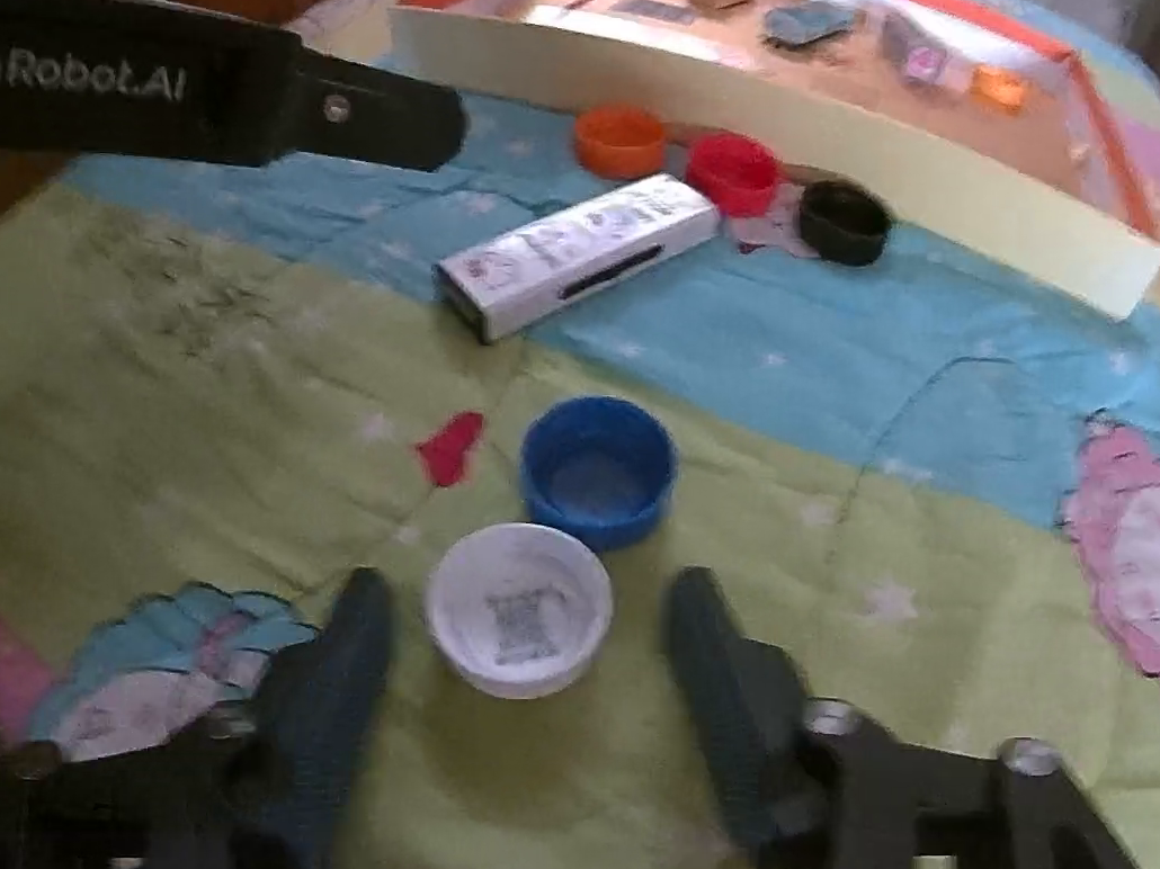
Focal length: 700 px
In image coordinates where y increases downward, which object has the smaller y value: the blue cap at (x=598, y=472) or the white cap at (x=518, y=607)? The blue cap
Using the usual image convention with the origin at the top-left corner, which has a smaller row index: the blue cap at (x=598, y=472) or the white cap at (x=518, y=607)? The blue cap
